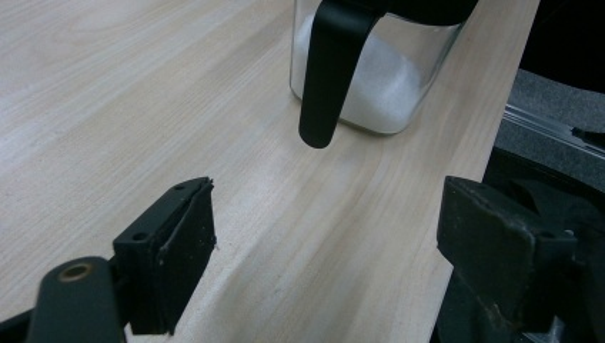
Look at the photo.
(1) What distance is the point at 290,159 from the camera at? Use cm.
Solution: Depth: 15.8 cm.
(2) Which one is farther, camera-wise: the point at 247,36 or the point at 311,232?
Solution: The point at 247,36 lies farther out.
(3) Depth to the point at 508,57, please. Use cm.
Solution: Depth: 22.2 cm.
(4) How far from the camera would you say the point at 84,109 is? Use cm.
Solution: I'd estimate 16.1 cm.
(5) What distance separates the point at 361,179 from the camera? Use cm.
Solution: It's roughly 15.5 cm from the lens.
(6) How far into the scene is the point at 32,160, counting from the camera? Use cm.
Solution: Approximately 14.2 cm.
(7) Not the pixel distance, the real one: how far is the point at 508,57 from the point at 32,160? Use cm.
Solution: Close to 29.7 cm.
